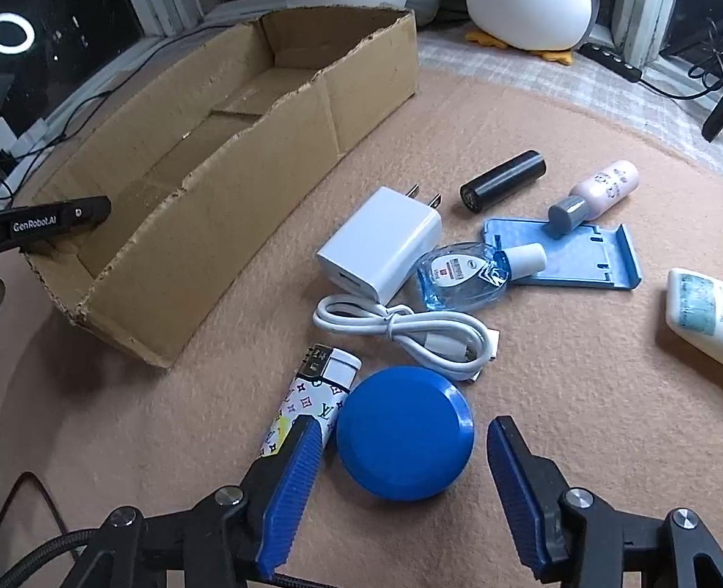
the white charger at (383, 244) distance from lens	16 centimeters
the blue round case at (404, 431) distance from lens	12 centimeters
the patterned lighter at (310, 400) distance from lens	14 centimeters
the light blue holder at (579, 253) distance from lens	16 centimeters
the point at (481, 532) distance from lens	11 centimeters
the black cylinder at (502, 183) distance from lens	18 centimeters
